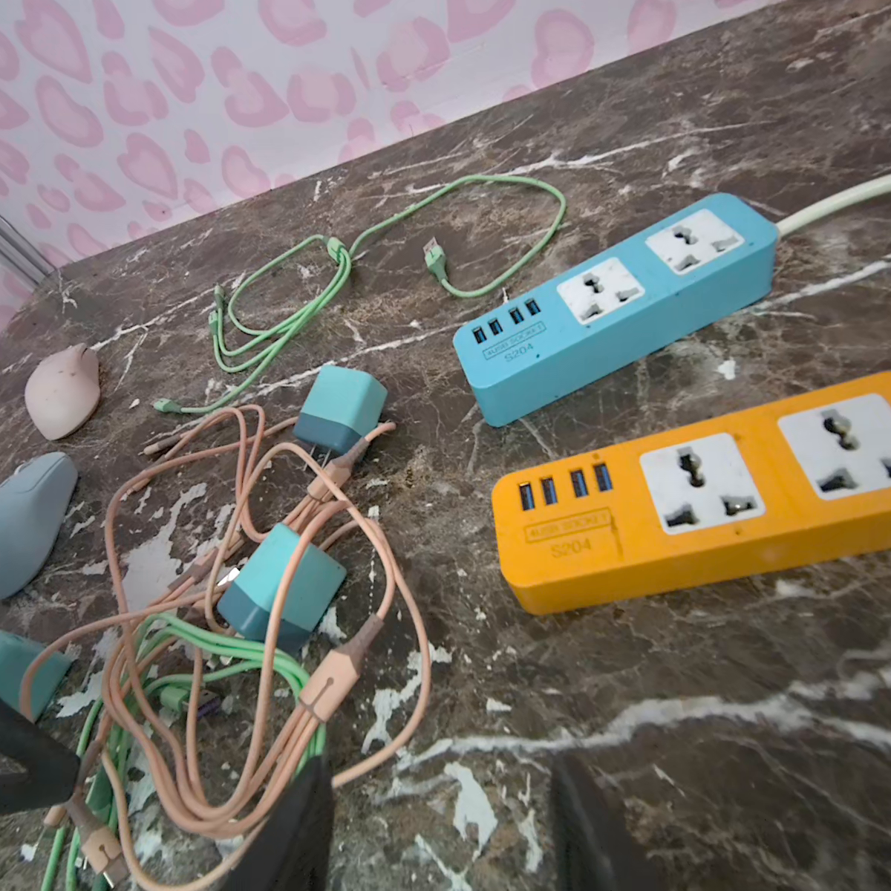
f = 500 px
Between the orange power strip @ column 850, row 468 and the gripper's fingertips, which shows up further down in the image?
The gripper's fingertips.
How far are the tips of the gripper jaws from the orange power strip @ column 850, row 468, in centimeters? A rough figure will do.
16 cm.
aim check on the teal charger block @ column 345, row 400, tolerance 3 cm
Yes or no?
No.
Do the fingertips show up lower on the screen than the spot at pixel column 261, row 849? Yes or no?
No.
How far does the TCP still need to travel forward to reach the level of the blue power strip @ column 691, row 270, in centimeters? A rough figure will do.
19 cm.
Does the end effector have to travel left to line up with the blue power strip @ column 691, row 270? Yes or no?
No.
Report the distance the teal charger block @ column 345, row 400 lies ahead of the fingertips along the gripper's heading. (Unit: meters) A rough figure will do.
0.20 m.
